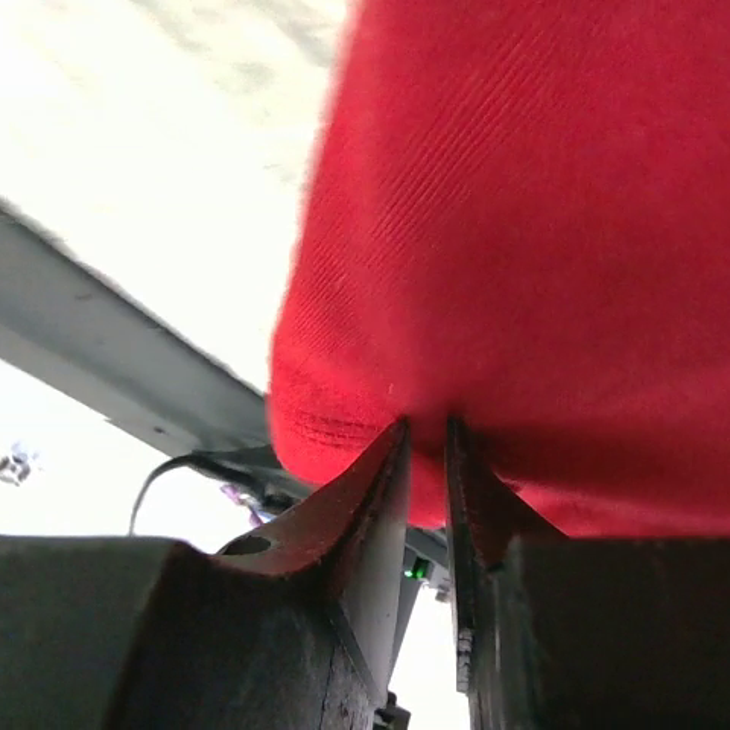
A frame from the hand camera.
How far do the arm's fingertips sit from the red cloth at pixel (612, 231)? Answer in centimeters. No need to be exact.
8 centimeters.
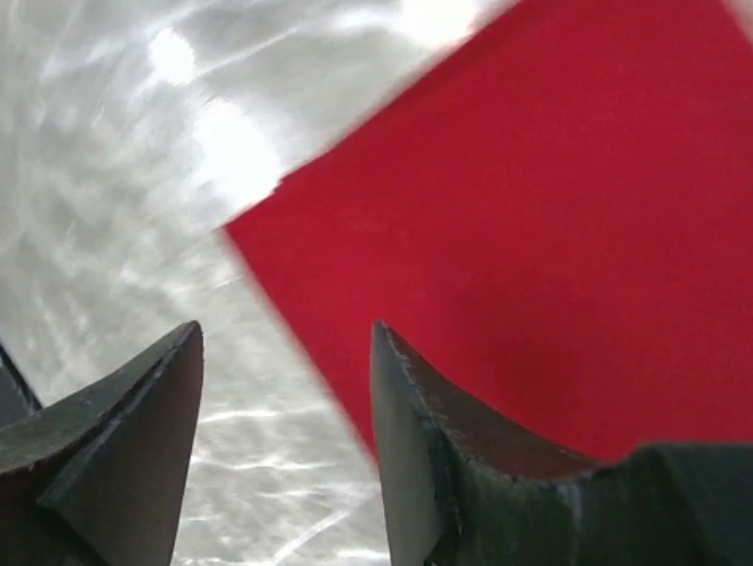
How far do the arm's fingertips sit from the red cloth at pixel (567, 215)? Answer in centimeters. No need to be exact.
16 centimeters.
